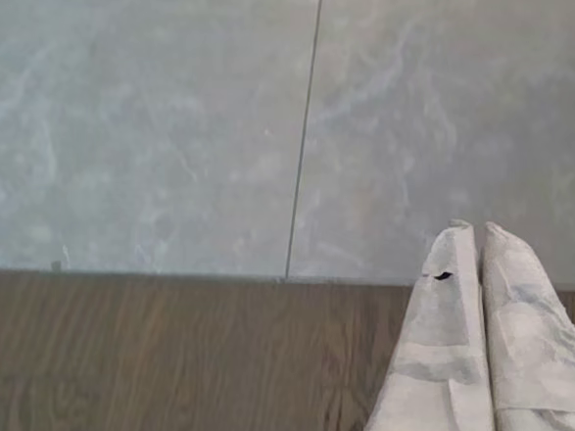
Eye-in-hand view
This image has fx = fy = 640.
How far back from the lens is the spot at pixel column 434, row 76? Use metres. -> It's about 0.893 metres away.
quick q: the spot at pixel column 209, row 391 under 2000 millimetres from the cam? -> yes
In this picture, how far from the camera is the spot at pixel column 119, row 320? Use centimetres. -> Around 79.2 centimetres.
